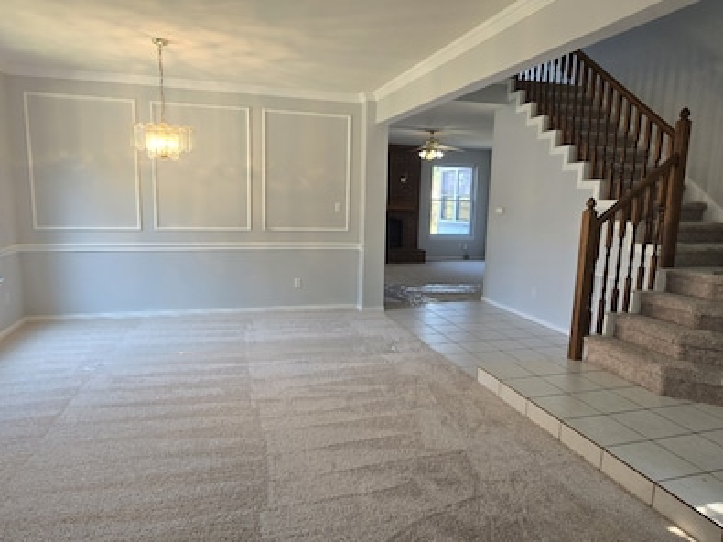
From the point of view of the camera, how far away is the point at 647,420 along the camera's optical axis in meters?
2.74

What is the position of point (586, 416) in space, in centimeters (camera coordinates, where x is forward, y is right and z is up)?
(276, 125, -81)

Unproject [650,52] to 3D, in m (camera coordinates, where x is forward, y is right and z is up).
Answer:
(5.23, 3.03, 2.29)

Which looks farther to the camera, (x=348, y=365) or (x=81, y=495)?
(x=348, y=365)

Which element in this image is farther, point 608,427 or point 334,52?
point 334,52

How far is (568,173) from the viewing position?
4.84 meters

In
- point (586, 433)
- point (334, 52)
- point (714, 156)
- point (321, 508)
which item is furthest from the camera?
point (714, 156)

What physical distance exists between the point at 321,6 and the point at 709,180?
3.93m

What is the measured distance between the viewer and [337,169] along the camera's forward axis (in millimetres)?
5582

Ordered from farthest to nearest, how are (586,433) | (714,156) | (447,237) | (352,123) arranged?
1. (447,237)
2. (352,123)
3. (714,156)
4. (586,433)

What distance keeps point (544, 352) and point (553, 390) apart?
1060mm

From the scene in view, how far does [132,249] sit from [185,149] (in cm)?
168

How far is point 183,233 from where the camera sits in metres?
5.23

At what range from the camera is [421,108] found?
4432 mm

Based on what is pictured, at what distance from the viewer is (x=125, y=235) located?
5.06 m

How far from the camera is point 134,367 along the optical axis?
12.1 feet

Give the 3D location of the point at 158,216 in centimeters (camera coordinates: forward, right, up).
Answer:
(512, -212, 56)

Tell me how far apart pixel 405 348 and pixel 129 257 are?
3036 millimetres

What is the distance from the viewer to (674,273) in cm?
367

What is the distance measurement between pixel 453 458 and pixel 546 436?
0.62 metres

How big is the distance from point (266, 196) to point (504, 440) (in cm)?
369

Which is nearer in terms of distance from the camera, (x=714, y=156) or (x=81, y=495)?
(x=81, y=495)

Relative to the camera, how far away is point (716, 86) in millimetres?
4521
